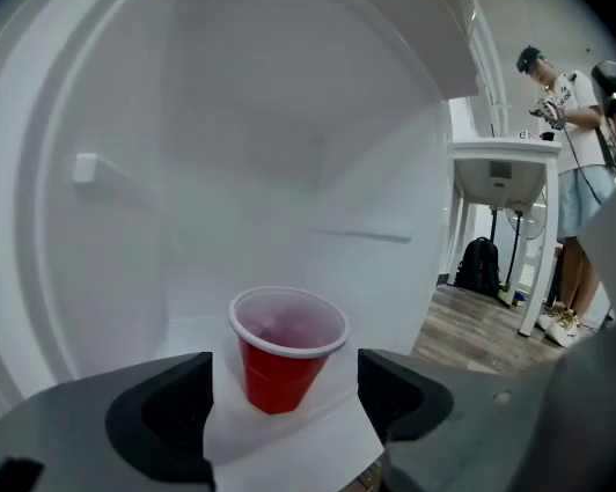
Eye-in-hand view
Prompt: Distance of the spot at (393, 339) from the lens?
Response: 16.9 cm

Prompt: How far into the scene is the spot at (350, 215), counting from the camera?
Response: 20.7 cm

Prompt: What's the camera's distance to the spot at (219, 280)?
Response: 18.7 cm

Prompt: distance from camera to the spot at (361, 233)?
Response: 19.6 cm

Prompt: Find the distance between the spot at (361, 233) and the spot at (350, 215).
Response: 2.6 cm

Prompt: Quick check: how far is the spot at (374, 295) from the spot at (253, 230)?
Response: 15.8 cm

Prompt: How far into the scene is the spot at (378, 242), counting from the camera?
Response: 18.3 cm

